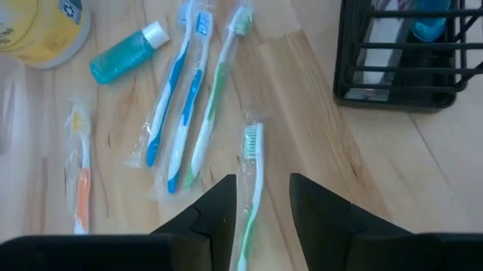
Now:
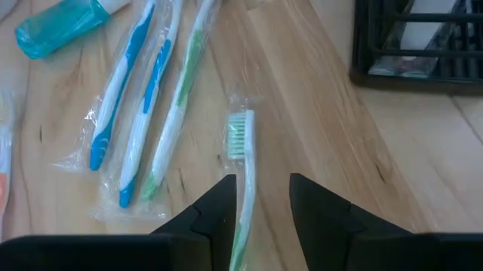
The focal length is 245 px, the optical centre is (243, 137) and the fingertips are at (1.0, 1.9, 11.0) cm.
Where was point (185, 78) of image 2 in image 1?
[213, 100]
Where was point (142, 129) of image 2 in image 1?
[183, 137]
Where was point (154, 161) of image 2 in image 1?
[192, 160]
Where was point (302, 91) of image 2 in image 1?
[298, 109]
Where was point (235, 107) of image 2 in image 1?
[249, 121]
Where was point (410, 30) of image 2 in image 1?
[367, 73]
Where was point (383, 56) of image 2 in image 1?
[352, 88]
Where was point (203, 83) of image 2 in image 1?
[226, 103]
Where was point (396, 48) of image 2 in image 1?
[360, 83]
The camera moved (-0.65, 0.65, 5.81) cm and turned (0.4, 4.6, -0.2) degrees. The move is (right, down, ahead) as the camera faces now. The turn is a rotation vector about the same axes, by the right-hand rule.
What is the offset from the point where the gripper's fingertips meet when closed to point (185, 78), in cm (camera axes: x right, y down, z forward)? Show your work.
Same point in image 1: (213, 100)
Lens distortion: small
Corrected for the turn = (213, 100) rotated by (-0.4, -4.6, 0.2) degrees = (193, 101)
Shift in y = 101 - 78 = 23 px
Pixels from centre = 101 - 137 = -36 px
Depth = (focal length × move down - pixels from centre × move ahead) / shift = (245 × 0.65 - (-36) × 5.81) / 23 = (159.25 - (-209.16)) / 23 = 368.41 / 23 = 16.0 cm
Right of the camera = (x - centre x) × depth / focal length = (185 - 243) × 16.0 / 245 = -3.8 cm
Down from the camera = (y - centre y) × depth / focal length = (78 - 137) × 16.0 / 245 = -3.9 cm
From the fingertips = (right, down, depth) - fingertips = (-3.8, -3.9, 16.0) - (1.0, 1.9, 11.0) = (-4.8, -5.8, 5.0) cm
If I closed now, would that point be between the fingertips? no
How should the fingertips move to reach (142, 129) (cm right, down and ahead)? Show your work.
Same point in image 1: (183, 137)
Lens distortion: small
Corrected for the turn = (183, 137) rotated by (-0.4, -4.6, 0.2) degrees = (162, 138)
Shift in x = 162 - 142 = 20 px
Pixels from centre = 162 - 243 = -81 px
Depth = (focal length × move right - pixels from centre × move ahead) / shift = (245 × (-0.65) - (-81) × 5.81) / 20 = (-159.25 - (-470.61)) / 20 = 311.36 / 20 = 15.6 cm
Right of the camera = (x - centre x) × depth / focal length = (142 - 243) × 15.6 / 245 = -6.4 cm
Down from the camera = (y - centre y) × depth / focal length = (129 - 137) × 15.6 / 245 = -0.5 cm
From the fingertips = (right, down, depth) - fingertips = (-6.4, -0.5, 15.6) - (1.0, 1.9, 11.0) = (-7.4, -2.4, 4.6) cm
If I closed now, would that point be between the fingertips? no
